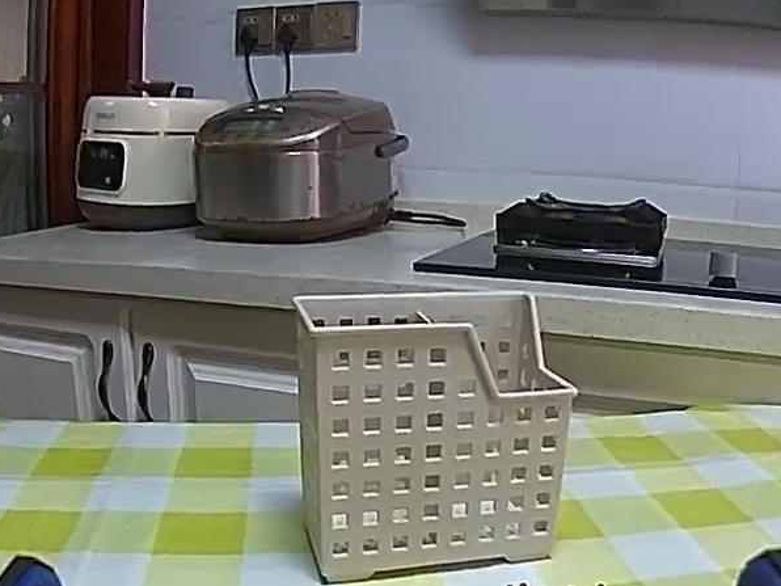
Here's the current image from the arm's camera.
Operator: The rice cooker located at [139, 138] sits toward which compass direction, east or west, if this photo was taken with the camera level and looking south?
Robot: east
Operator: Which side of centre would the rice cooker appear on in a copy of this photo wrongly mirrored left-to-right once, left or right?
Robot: right
